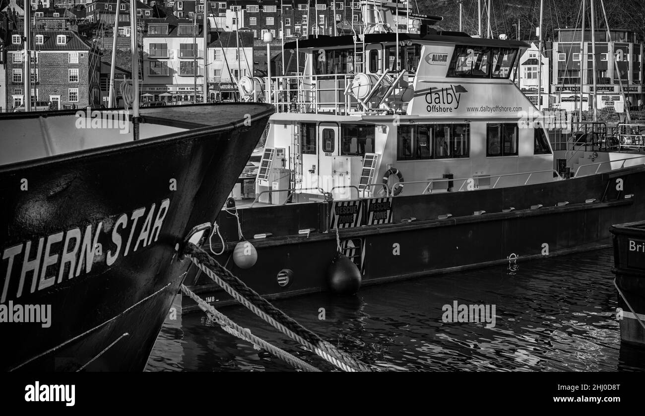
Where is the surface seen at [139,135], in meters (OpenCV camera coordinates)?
(-1.55, -0.61, 6.25)

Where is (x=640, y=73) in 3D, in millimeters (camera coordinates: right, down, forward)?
(32410, -13713, 74938)

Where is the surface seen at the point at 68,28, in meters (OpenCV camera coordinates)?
(-22.30, -15.71, 64.44)

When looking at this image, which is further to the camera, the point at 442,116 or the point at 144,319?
the point at 442,116

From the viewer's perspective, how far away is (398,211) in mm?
13258

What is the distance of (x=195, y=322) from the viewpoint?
35.8 ft

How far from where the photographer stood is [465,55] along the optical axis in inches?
601

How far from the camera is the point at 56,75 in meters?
61.2

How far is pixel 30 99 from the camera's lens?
48.3 ft

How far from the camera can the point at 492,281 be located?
1365cm

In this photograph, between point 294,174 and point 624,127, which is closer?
point 294,174

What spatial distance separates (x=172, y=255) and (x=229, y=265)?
560cm

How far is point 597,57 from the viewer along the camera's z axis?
74312 millimetres

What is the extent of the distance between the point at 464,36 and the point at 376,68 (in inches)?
86.1

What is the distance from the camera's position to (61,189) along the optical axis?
4.34 meters

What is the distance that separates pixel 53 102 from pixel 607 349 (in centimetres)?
5736

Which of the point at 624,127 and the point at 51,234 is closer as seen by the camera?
the point at 51,234

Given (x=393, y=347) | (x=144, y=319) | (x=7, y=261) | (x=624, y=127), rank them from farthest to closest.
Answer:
1. (x=624, y=127)
2. (x=393, y=347)
3. (x=144, y=319)
4. (x=7, y=261)

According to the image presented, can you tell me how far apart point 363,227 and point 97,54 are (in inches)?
1563

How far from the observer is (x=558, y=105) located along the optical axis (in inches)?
1994

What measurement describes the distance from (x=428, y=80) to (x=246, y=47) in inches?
2441

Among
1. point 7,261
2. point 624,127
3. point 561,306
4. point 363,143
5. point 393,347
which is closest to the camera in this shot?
point 7,261

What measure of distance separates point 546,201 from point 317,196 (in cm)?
487
